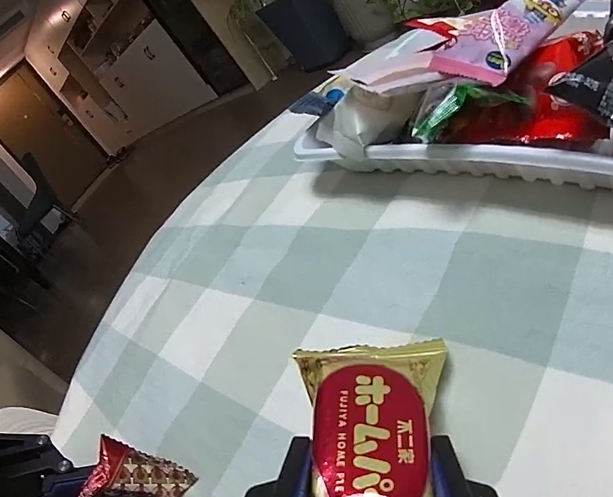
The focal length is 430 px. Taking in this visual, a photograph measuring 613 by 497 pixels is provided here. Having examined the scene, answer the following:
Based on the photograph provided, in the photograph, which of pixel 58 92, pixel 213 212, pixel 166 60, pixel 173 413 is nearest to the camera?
pixel 173 413

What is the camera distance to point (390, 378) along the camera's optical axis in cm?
11.1

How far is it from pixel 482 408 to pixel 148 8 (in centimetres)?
381.7

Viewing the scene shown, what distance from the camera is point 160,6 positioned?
2.92 metres

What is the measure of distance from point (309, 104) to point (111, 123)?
526.9cm

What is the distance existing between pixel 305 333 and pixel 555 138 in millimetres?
147

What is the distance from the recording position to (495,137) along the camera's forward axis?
0.615ft

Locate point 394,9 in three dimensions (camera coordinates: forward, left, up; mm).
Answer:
(2077, -417, 1351)

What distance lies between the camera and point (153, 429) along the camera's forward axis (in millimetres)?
210

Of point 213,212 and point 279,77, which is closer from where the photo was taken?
point 213,212

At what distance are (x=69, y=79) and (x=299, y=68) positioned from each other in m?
3.35

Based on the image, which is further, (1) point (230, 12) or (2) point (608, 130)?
(1) point (230, 12)

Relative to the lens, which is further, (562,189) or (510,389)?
(562,189)

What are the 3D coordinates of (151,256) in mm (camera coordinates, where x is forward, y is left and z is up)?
(363, 137, -3)

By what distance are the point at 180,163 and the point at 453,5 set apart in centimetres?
195.1

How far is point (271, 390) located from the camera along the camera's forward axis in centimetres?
18.3

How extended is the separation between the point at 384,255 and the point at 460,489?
134 millimetres

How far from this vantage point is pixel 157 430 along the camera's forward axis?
0.682ft

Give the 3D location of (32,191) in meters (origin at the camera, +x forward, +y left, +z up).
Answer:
(3.459, 2.604, 0.672)

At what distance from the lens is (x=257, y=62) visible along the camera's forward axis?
9.959 ft

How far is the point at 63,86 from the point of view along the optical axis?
455.8 centimetres

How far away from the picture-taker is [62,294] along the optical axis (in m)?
2.67

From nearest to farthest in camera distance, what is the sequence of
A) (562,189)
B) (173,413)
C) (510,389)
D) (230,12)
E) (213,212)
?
(510,389) < (562,189) < (173,413) < (213,212) < (230,12)
